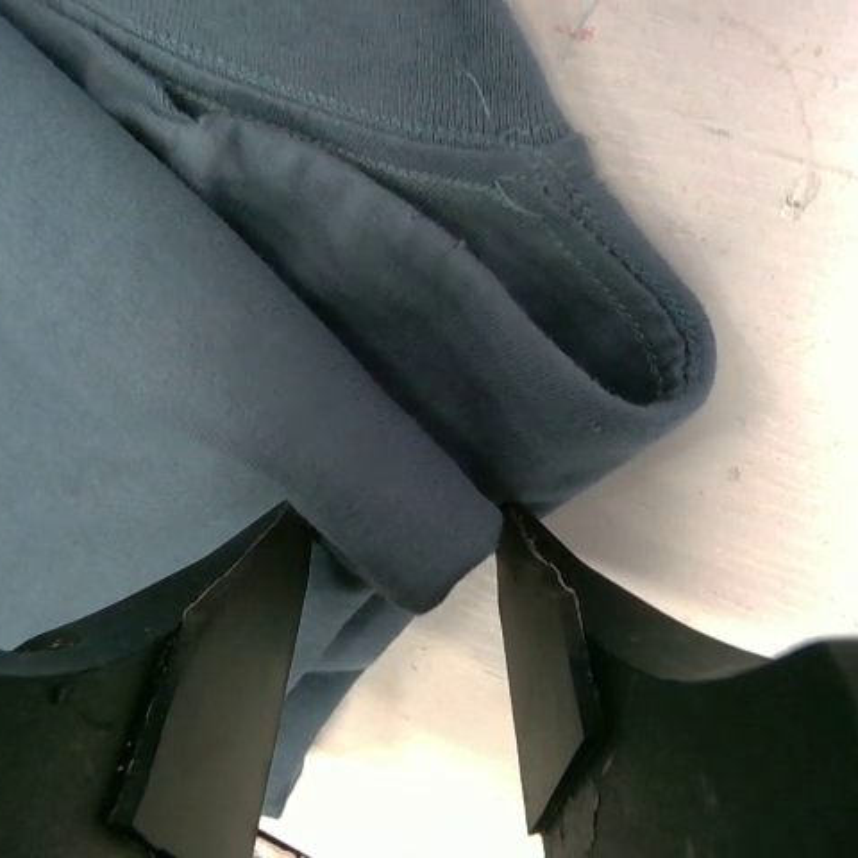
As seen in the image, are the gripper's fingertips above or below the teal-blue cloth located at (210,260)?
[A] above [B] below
[B]

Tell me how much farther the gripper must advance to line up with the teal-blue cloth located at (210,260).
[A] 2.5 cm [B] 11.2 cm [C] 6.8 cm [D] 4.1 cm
[A]

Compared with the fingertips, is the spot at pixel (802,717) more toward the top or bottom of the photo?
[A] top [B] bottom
[B]

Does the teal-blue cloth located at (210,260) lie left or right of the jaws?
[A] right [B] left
[B]

